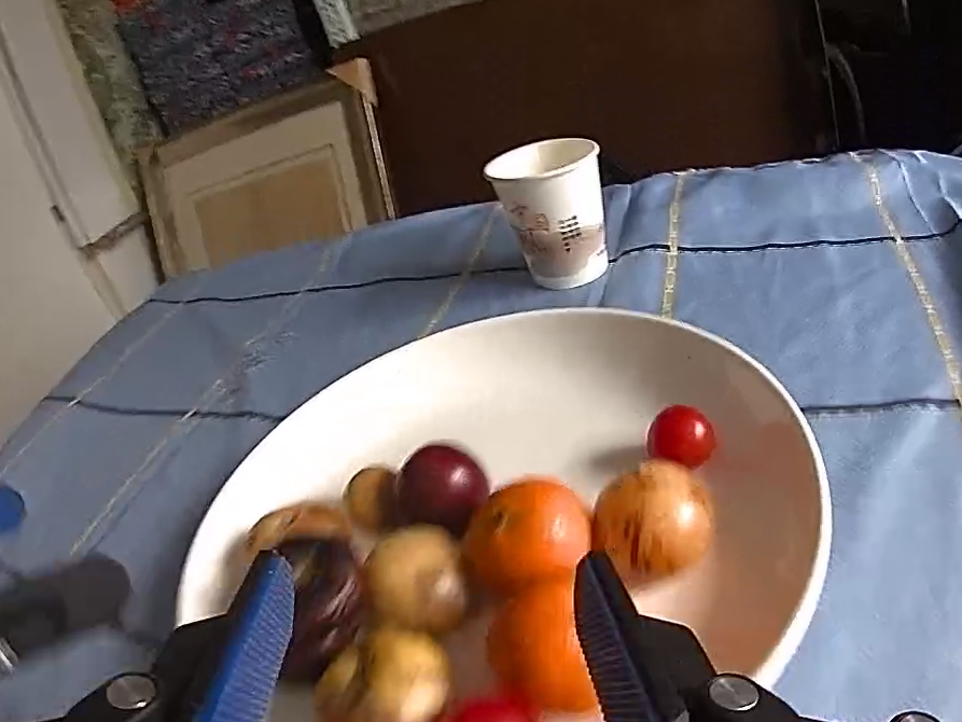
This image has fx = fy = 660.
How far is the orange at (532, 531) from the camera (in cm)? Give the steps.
True span ~ 4.6 cm
Edges: (465, 559), (588, 508)
Span in pixels = sqrt((588 - 465)**2 + (559 - 508)**2) = 133 px
Distance from the camera = focal length * true span / span in pixels = 660 * 4.6 / 133 = 22.8 cm
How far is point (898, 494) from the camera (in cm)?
21.7
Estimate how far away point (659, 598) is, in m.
0.22
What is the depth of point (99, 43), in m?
1.35
